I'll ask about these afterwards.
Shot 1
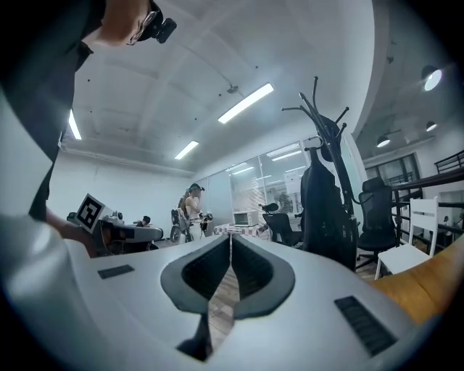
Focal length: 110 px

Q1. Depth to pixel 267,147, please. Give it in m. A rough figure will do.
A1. Roughly 2.6 meters.

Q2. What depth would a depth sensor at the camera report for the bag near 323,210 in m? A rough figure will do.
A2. Roughly 0.4 meters.

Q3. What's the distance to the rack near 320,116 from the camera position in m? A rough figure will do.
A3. Roughly 0.4 meters.

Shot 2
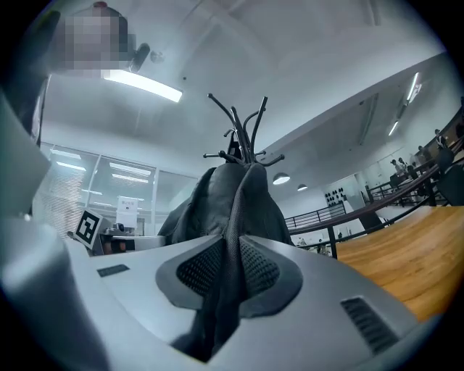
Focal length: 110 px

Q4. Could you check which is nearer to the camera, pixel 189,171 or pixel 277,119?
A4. Pixel 277,119.

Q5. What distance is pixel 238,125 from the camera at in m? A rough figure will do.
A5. Roughly 0.4 meters.

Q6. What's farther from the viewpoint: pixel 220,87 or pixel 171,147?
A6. Pixel 171,147.

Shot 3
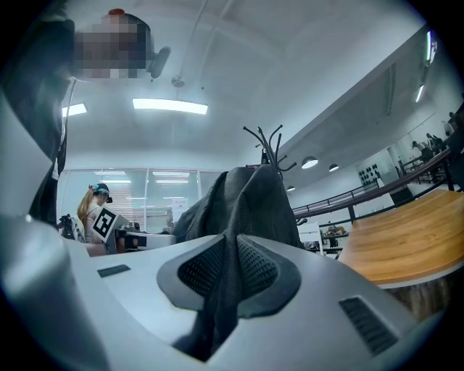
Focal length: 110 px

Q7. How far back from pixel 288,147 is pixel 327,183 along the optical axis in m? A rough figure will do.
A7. Roughly 3.2 meters.

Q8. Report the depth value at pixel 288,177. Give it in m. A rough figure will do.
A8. Roughly 5.6 meters.

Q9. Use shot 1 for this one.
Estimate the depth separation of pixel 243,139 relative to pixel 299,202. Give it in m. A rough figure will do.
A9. Roughly 1.1 meters.

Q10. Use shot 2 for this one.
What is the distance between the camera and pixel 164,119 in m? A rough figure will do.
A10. Roughly 1.9 meters.

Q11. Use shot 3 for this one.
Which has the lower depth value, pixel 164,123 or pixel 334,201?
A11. Pixel 164,123.

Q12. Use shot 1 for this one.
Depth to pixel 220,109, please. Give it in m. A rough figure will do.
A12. Roughly 2.5 meters.

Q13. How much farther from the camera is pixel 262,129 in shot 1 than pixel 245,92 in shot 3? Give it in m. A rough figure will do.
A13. 0.7 meters.

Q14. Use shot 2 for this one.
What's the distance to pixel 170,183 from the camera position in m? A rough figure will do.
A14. Roughly 2.0 meters.

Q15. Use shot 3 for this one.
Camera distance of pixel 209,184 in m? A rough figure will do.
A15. Roughly 2.5 meters.

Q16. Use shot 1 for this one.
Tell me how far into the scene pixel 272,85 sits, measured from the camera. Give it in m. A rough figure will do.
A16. Roughly 1.8 meters.

